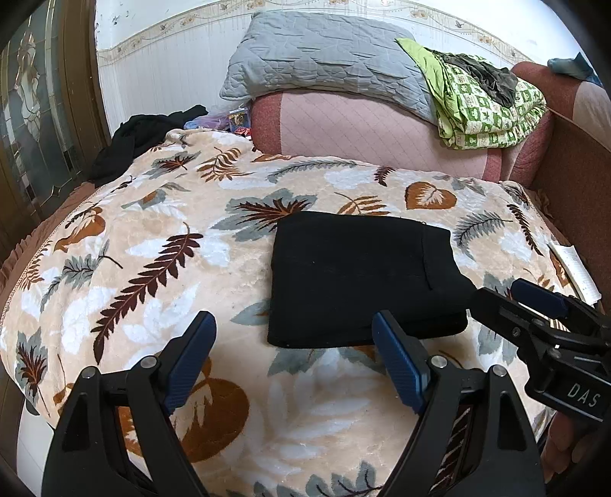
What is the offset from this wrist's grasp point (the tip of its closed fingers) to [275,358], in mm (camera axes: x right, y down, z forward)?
(-16, 62, 65)

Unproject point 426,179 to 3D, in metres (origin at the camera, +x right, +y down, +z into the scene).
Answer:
(0.319, -0.167, 0.481)

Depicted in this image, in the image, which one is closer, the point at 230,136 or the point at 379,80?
the point at 379,80

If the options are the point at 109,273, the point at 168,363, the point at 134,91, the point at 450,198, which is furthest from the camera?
the point at 134,91

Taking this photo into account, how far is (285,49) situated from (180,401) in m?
0.685

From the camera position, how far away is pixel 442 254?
0.741ft

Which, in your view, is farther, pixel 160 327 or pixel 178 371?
pixel 160 327

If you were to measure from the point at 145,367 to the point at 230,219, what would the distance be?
0.295 metres

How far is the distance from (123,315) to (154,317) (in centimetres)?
4.3

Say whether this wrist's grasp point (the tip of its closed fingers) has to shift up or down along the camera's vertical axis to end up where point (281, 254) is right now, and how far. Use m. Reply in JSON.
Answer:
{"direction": "up", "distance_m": 0.030}

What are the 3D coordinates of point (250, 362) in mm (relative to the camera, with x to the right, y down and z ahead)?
(-38, 100, 190)

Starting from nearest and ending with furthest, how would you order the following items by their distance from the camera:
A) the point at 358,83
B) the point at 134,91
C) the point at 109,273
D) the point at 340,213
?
the point at 109,273 → the point at 340,213 → the point at 358,83 → the point at 134,91

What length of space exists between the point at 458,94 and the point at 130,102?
1310 mm

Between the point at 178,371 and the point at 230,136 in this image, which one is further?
the point at 230,136

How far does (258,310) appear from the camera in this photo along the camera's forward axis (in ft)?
0.767

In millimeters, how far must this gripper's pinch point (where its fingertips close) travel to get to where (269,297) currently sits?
119

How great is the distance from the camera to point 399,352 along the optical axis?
77mm

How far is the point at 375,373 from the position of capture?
0.181m

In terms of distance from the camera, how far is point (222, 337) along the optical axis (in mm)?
208

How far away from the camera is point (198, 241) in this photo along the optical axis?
1.000 ft

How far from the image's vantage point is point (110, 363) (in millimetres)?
164

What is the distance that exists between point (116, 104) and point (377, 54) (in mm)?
1169

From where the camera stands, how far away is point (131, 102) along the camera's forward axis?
77.1 cm

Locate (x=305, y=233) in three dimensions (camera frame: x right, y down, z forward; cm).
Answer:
(1.2, -1.7, 24.6)

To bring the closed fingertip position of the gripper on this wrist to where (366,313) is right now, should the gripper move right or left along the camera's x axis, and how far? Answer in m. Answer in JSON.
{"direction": "right", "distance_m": 0.061}

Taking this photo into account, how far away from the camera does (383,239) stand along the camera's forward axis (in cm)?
23.9

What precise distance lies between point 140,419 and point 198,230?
0.307 metres
